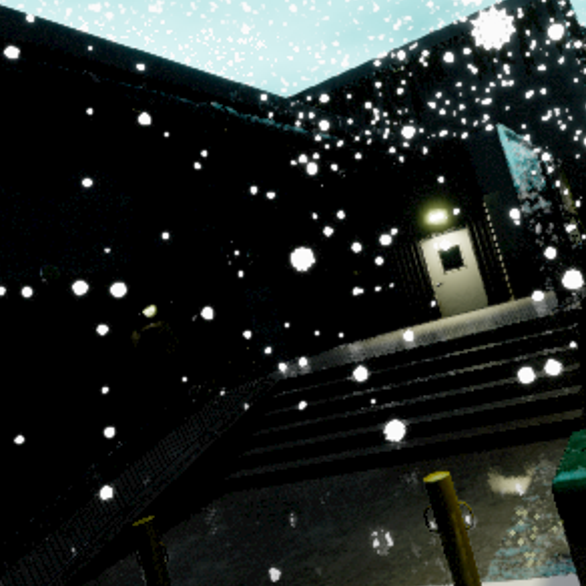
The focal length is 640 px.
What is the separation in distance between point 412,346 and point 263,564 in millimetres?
6265

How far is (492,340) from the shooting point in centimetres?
1184

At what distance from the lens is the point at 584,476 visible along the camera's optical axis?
14.0 feet

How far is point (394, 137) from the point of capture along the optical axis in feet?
107

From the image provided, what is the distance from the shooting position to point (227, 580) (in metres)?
7.84

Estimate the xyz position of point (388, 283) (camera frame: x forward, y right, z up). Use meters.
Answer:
(20.03, 3.14, 0.35)

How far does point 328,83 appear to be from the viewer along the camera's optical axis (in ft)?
121

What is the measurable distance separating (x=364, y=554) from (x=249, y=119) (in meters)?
15.2

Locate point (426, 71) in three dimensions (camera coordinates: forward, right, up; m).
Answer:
(34.69, 7.71, 12.60)

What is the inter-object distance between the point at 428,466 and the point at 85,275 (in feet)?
30.5

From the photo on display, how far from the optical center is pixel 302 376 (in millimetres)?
14121

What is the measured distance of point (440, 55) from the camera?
3422 centimetres

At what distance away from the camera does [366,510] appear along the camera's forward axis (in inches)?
341

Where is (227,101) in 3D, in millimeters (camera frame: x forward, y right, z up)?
(20498, -1929, 6191)

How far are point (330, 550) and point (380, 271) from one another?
13193mm

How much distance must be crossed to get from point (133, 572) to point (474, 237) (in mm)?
12877

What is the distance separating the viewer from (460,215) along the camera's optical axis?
60.5 feet

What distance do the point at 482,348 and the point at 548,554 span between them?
6043mm
